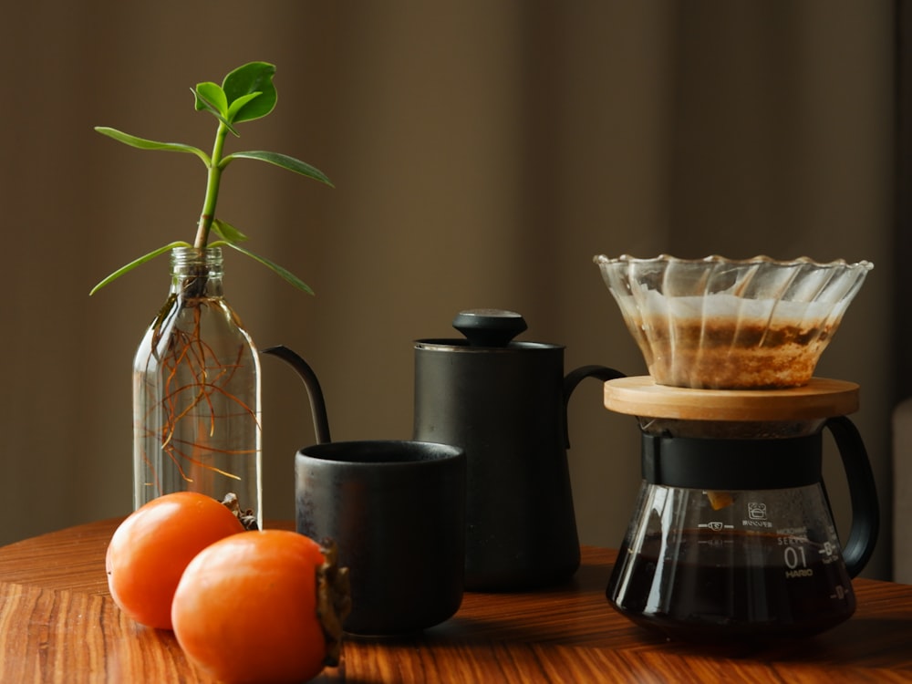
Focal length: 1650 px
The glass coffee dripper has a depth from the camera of 71 centimetres.
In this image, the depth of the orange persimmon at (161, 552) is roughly 71 centimetres.
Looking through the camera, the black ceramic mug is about 70 centimetres away.
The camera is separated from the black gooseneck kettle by 80 centimetres.
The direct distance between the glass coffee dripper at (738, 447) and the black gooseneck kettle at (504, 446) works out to 13 centimetres.
